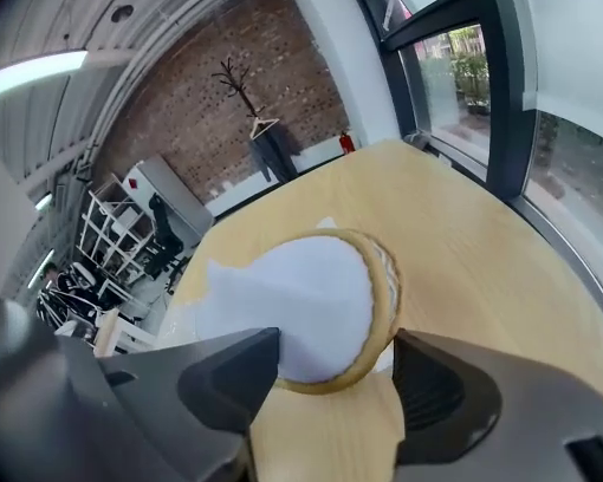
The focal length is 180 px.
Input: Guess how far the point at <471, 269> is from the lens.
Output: It's about 0.112 metres away.
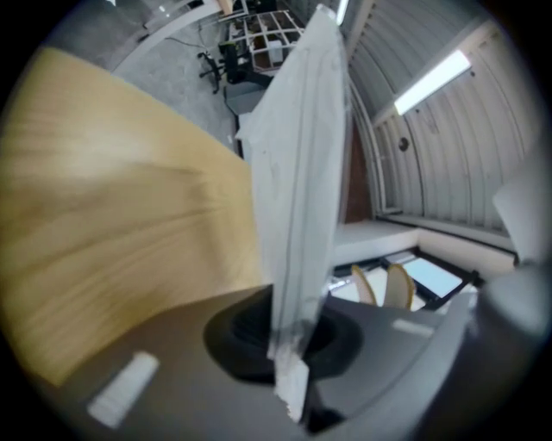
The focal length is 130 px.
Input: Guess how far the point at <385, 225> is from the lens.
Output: It's about 1.833 metres away.
